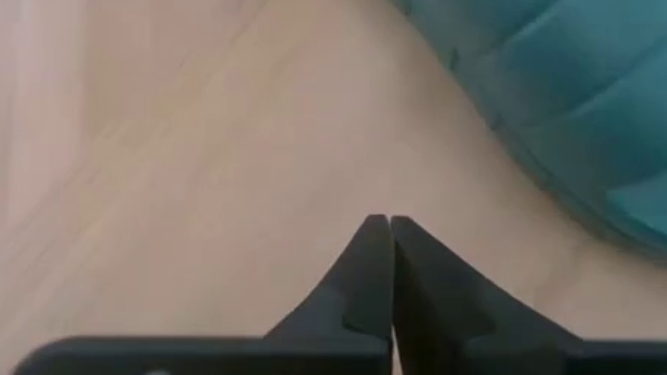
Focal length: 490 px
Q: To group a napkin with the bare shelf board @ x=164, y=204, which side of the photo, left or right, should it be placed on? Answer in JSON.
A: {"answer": "left"}
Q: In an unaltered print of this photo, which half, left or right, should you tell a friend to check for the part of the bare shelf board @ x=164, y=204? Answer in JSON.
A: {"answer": "left"}
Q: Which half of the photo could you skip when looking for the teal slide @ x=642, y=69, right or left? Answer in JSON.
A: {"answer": "left"}
